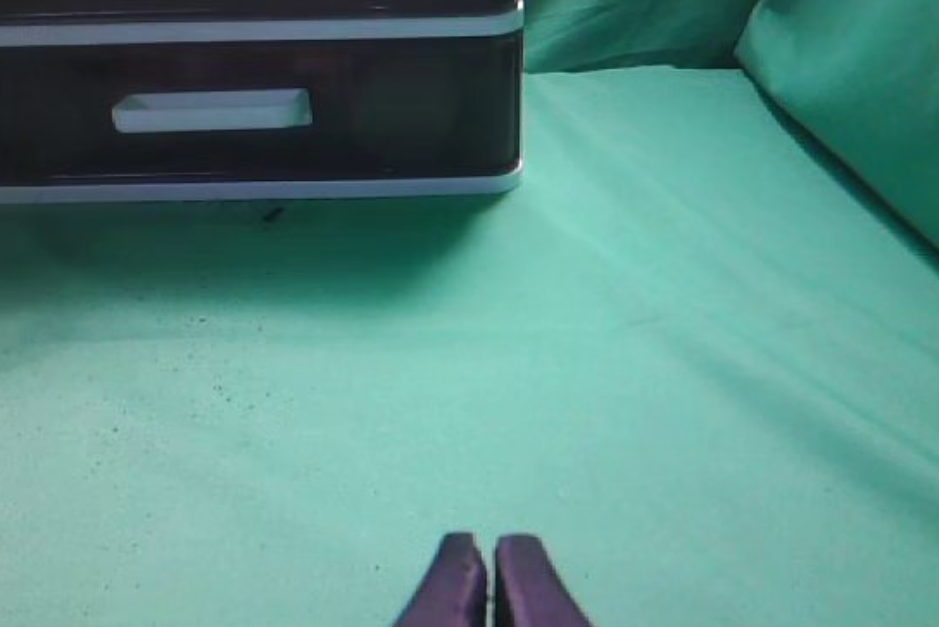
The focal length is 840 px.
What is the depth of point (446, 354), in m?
0.352
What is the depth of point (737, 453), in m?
0.306
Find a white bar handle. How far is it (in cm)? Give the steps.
Location: (258, 107)
Endpoints: (112, 114), (309, 108)
Apparent size = √((309 - 112)² + (114 - 108)²) = 197 px
True size ≈ 9.5 cm
Depth = focal length · true size / apparent size = 840 · 9.5 / 197 = 40.5 cm
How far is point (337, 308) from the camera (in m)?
0.380
